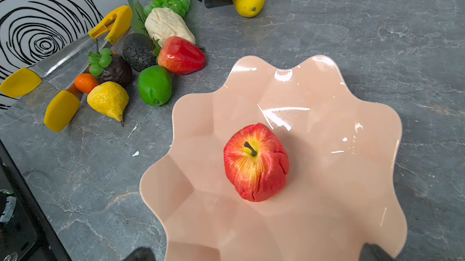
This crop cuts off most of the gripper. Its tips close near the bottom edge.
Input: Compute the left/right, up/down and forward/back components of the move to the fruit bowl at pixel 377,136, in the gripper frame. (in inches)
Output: Right by 4.6 in, down by 0.9 in, forward by 5.1 in
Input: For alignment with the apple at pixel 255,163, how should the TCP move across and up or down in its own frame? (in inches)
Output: Right by 0.1 in, down by 1.7 in
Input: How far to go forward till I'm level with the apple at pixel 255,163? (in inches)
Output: Around 4.6 in
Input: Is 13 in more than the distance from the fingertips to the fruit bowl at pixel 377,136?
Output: Yes
